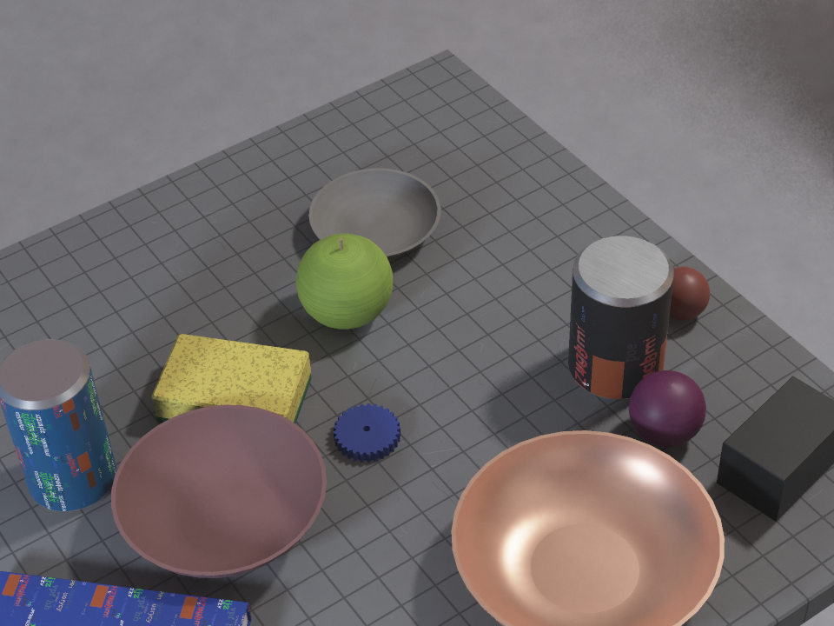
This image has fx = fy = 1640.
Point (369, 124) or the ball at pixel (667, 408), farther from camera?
point (369, 124)
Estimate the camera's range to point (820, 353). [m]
2.3 meters
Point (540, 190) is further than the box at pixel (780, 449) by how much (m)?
0.3 meters
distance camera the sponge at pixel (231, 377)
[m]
1.3 meters
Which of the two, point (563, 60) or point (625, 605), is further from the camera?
point (563, 60)
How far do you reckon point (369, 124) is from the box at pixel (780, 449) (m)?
0.5 meters
